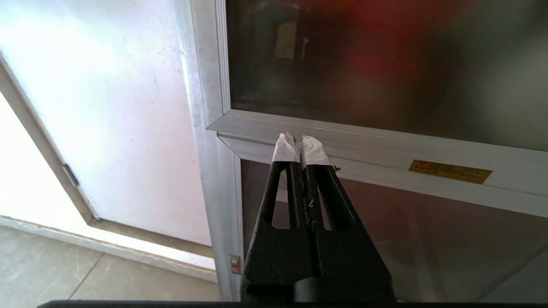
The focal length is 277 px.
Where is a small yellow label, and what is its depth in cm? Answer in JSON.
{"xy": [449, 171], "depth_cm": 31.8}
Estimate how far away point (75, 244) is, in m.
1.19
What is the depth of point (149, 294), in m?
1.07
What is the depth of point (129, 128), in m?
0.72
